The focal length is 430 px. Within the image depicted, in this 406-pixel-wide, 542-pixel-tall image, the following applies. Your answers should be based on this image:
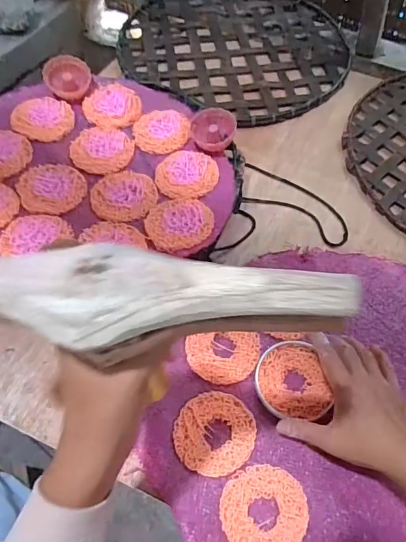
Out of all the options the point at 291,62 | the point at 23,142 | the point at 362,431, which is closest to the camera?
the point at 362,431

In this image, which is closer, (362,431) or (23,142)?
(362,431)

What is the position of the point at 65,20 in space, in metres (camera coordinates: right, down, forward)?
(-0.305, -0.558, 1.049)

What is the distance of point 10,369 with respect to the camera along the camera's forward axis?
0.47 meters

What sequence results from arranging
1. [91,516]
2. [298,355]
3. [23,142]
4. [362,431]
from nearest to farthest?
1. [91,516]
2. [362,431]
3. [298,355]
4. [23,142]

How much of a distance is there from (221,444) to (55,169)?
398mm

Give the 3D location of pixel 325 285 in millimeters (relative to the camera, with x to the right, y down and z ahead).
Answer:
(61, 7, 209)

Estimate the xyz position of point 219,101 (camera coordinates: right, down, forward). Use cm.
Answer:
(2.9, -26.4, 70.5)

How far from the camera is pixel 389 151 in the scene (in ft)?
2.09

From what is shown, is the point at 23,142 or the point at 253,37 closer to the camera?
the point at 23,142

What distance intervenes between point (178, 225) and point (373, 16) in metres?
0.55

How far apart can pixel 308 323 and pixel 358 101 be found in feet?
1.94

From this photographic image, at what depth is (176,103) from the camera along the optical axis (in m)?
0.64

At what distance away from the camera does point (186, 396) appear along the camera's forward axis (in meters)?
0.43

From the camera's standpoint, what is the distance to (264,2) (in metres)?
0.88

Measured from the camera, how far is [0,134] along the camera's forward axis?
59.8 centimetres

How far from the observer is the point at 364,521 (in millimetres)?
368

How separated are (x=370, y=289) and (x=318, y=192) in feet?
0.55

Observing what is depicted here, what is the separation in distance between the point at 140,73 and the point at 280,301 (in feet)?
2.18

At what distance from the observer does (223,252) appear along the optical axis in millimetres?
541

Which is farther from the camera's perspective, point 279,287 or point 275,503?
point 275,503

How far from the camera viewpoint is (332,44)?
2.636ft

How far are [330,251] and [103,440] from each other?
0.37 meters
